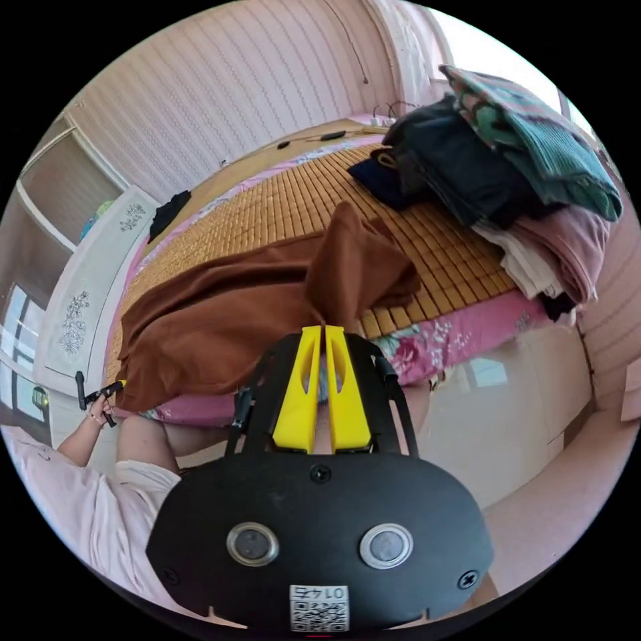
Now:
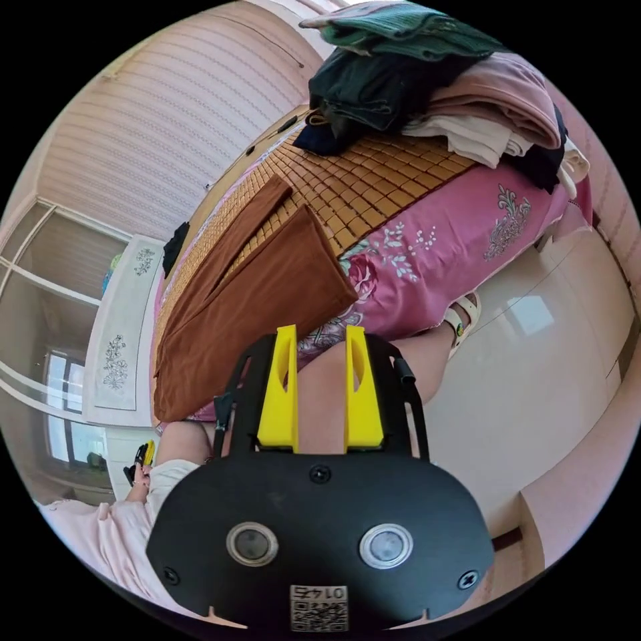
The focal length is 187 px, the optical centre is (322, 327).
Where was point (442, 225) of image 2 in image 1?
[476, 333]
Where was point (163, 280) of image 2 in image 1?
[145, 245]
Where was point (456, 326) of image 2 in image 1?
[433, 383]
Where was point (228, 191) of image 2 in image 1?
[248, 179]
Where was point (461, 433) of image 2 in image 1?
hidden
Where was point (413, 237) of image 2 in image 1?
[454, 337]
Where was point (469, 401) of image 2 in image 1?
[427, 446]
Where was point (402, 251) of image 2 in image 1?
[442, 345]
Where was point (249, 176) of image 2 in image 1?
[280, 175]
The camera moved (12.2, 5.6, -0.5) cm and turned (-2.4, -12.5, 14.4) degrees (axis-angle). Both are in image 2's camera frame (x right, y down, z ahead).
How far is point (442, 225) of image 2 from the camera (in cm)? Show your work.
Match in image 1: (476, 333)
Lens distortion: too large to triangulate
Estimated depth: about 16.9 cm
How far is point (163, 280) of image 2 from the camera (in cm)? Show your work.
Match in image 1: (145, 245)
Lens distortion: too large to triangulate
Estimated depth: about 129.4 cm
